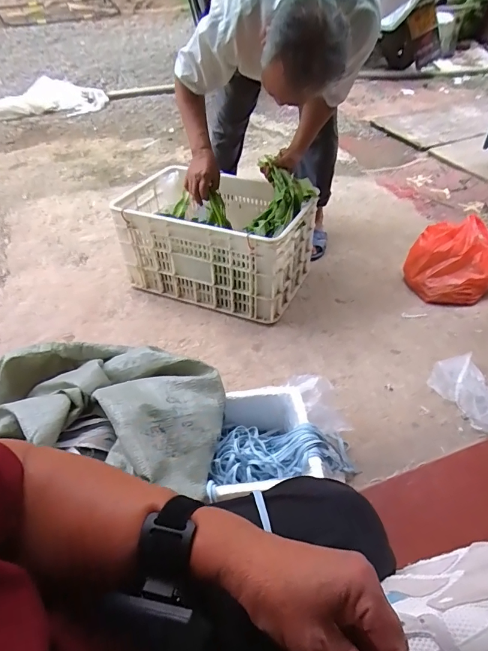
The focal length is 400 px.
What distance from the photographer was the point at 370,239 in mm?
1676

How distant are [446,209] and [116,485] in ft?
6.072

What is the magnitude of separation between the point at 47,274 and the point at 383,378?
1.331 metres

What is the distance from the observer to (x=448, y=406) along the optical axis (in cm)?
100.0

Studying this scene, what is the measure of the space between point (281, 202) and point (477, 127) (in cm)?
167.8

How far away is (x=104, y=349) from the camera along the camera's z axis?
0.966m

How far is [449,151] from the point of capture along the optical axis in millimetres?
2125

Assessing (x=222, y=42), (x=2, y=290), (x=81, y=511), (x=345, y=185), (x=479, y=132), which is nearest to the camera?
(x=81, y=511)

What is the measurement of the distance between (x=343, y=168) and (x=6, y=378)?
179.4 cm

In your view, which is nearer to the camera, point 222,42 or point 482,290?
point 222,42

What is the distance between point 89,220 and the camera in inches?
72.07

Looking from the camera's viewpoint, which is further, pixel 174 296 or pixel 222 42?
pixel 174 296

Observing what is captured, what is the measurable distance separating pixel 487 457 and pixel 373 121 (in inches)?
80.21

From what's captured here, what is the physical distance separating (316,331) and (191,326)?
0.406 meters

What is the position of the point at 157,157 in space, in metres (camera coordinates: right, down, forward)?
(-0.491, -0.939, 2.347)

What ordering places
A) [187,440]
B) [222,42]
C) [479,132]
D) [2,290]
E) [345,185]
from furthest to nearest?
1. [479,132]
2. [345,185]
3. [2,290]
4. [222,42]
5. [187,440]

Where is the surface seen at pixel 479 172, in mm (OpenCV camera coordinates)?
(1155, -743, 2020)

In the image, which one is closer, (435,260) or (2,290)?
(435,260)

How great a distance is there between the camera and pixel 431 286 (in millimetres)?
1326

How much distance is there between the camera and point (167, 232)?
1.253 metres

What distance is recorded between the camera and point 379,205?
6.131ft

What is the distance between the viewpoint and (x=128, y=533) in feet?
0.874

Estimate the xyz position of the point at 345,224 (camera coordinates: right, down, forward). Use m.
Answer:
(0.439, -0.431, 1.768)
